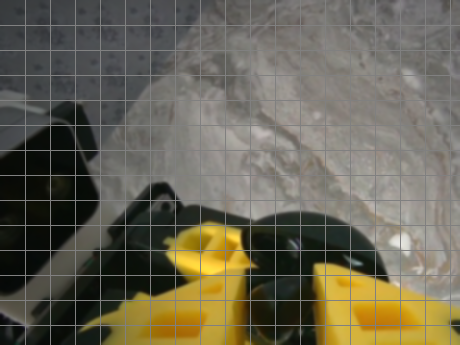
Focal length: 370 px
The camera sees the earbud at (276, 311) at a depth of 8.0cm.
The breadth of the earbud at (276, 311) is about 1.6cm.
